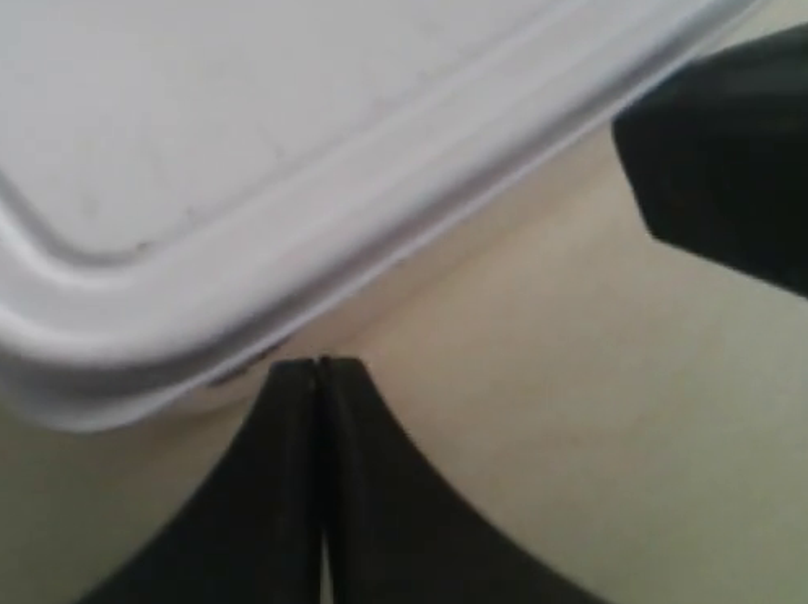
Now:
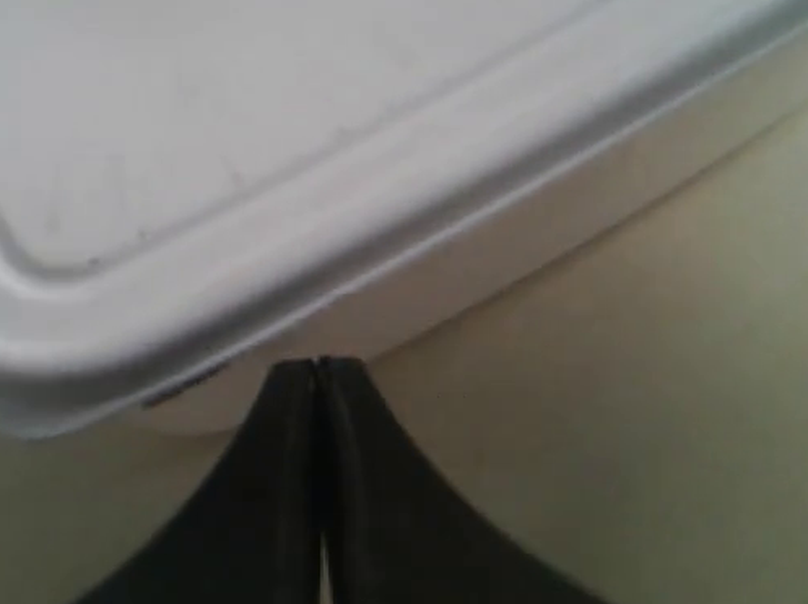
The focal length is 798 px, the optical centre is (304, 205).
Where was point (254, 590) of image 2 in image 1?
on the gripper
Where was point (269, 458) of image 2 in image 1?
on the gripper
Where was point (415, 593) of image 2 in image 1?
on the gripper
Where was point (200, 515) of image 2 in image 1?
on the gripper
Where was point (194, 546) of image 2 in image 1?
on the gripper
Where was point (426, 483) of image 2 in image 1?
on the gripper
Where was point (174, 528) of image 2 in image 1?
on the gripper
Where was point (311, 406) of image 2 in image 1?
on the gripper
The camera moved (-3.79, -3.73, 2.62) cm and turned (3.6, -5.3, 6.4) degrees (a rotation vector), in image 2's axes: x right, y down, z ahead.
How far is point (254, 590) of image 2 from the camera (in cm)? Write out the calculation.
Same point in image 1: it moves with the camera, so can't triangulate
Estimated depth ≈ 6.3 cm
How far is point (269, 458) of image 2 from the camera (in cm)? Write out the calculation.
Same point in image 1: it moves with the camera, so can't triangulate
Estimated depth ≈ 8.7 cm
